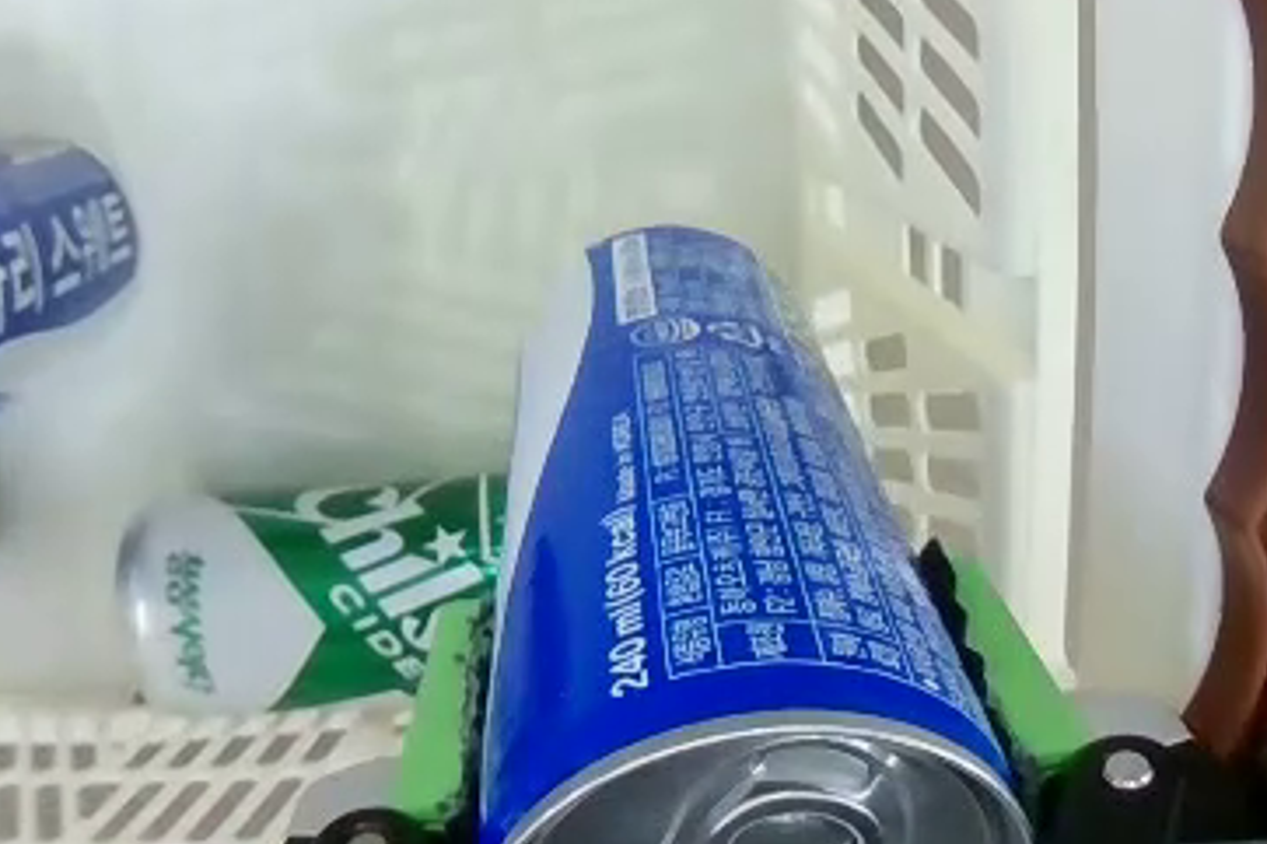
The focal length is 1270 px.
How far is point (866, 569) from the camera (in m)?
0.116
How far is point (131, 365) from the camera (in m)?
0.294
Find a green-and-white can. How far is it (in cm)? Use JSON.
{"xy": [292, 600], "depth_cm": 26.0}
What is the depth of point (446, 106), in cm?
28.9
